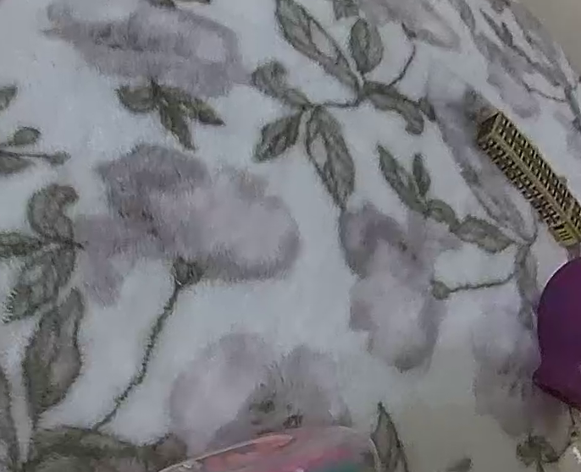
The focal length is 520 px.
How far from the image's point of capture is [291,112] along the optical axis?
0.202m

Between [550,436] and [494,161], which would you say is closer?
[550,436]

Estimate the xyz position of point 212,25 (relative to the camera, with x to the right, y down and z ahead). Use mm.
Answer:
(-29, -88, 202)

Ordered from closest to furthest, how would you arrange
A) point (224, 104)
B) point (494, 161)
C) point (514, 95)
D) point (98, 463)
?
point (98, 463)
point (224, 104)
point (494, 161)
point (514, 95)

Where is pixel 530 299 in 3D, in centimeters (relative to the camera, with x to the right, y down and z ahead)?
(11.9, 2.6, 23.6)

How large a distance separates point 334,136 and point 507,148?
0.331 feet

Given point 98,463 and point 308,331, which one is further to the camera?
point 308,331

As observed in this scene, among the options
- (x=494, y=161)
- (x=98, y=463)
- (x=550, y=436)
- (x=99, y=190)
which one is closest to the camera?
(x=98, y=463)

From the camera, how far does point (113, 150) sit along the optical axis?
162mm

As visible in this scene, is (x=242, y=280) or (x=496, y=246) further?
(x=496, y=246)

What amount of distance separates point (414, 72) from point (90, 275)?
0.189 m

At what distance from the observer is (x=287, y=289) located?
0.566 feet

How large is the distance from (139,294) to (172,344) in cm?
1.8

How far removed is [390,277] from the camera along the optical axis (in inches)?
7.71

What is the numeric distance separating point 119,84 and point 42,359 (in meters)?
0.099

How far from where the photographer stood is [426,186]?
0.223 metres

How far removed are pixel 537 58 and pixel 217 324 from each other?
0.323m

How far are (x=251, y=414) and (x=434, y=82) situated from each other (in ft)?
0.632

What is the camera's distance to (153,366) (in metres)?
0.143

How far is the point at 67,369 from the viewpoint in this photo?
13.1 centimetres

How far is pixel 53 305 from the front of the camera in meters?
0.135

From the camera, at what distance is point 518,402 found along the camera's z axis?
0.210 m

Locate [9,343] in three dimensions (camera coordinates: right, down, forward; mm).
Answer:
(-77, 28, 126)
